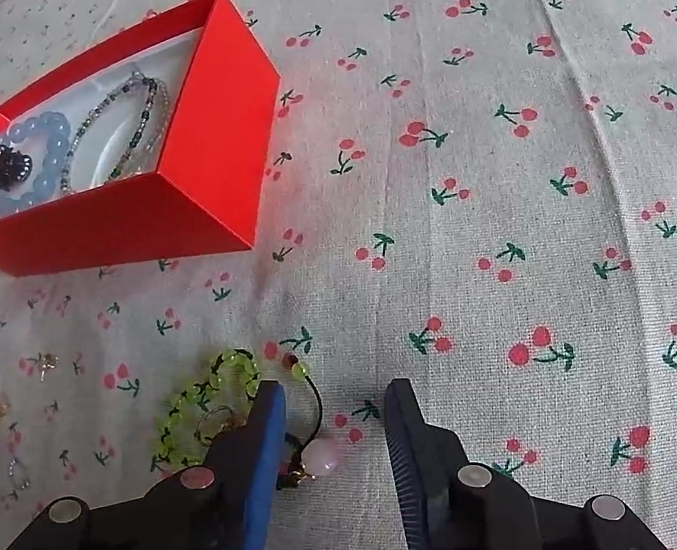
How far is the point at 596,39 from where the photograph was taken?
0.14 meters

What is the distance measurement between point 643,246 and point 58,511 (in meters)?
0.16

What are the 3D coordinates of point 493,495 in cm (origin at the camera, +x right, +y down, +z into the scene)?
(2.8, 4.0, 7.1)

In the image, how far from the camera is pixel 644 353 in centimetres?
10.5

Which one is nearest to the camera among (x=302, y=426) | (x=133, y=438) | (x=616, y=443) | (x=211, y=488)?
(x=211, y=488)

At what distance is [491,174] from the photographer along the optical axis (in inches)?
5.49

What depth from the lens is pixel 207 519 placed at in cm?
6.9

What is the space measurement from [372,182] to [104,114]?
132mm

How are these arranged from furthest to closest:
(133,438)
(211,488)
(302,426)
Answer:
1. (133,438)
2. (302,426)
3. (211,488)

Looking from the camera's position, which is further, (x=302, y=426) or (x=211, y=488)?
(x=302, y=426)

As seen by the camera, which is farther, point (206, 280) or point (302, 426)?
point (206, 280)

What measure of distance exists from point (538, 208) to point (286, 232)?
8.7 centimetres

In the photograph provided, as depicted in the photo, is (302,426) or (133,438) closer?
(302,426)

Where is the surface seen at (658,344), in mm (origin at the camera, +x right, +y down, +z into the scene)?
(93, 20, 104)

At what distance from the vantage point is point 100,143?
0.17 m

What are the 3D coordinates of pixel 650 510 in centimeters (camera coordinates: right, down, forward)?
(8.7, 6.6, 8.9)

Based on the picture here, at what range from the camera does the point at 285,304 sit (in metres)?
0.15

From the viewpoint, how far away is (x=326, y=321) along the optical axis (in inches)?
5.59

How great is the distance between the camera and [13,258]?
188mm

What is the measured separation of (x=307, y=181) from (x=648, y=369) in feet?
0.44

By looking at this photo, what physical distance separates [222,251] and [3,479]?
18.0 cm

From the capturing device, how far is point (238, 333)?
15.3cm

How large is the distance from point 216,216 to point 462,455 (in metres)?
0.11
